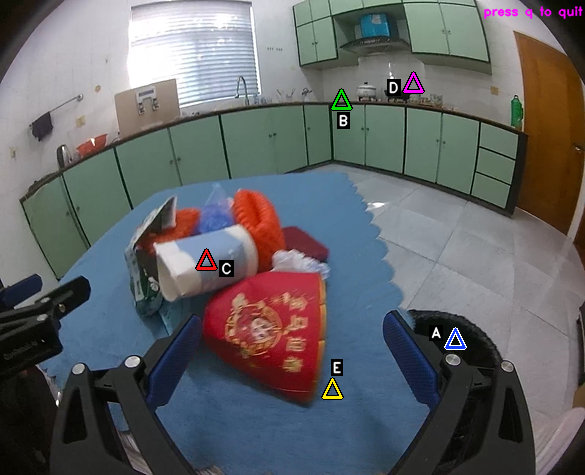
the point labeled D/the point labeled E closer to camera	point labeled E
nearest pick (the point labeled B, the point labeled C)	point labeled C
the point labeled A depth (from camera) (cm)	37
